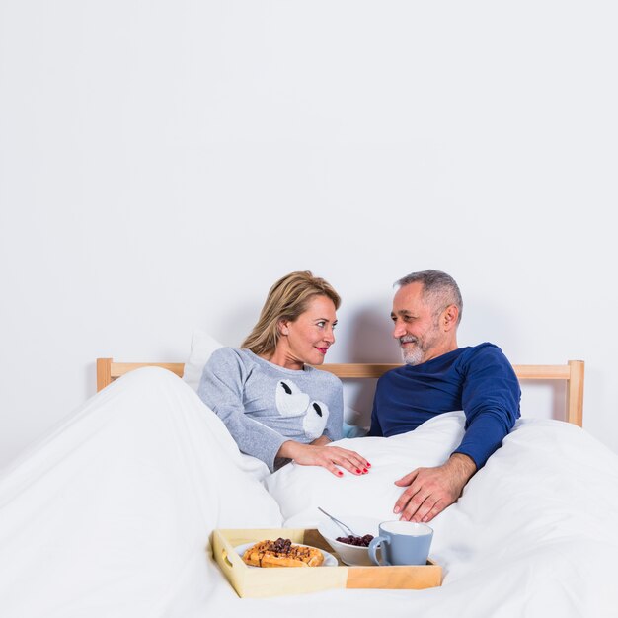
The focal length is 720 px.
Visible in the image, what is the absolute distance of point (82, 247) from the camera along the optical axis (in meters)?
2.04

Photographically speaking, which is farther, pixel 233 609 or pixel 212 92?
pixel 212 92

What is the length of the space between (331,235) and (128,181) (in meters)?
0.60

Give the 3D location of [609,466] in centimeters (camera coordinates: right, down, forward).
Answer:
(52, 27, 123)

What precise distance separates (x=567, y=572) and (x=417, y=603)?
19 centimetres

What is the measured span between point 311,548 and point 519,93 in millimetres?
1594

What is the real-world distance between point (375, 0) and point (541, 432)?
1404 millimetres

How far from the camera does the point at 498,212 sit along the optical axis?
6.90ft

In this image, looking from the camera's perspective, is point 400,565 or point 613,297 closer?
point 400,565

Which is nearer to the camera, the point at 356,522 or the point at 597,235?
the point at 356,522

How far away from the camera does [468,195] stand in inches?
82.8

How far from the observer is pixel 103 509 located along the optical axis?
958mm

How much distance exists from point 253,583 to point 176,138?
144 cm

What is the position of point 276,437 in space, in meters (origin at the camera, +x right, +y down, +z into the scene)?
(-0.07, 0.29, 1.59)

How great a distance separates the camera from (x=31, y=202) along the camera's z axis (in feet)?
6.69

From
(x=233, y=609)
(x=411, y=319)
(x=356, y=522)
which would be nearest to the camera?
(x=233, y=609)

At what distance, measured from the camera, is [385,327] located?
2.10m

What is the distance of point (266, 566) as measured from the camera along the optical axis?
981 millimetres

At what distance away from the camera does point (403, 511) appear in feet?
4.09

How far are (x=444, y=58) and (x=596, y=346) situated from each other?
96cm

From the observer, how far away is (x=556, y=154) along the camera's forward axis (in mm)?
2125

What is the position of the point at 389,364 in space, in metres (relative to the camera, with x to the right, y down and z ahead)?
(0.23, 0.16, 2.07)

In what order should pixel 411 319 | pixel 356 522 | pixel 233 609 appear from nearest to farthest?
pixel 233 609
pixel 356 522
pixel 411 319
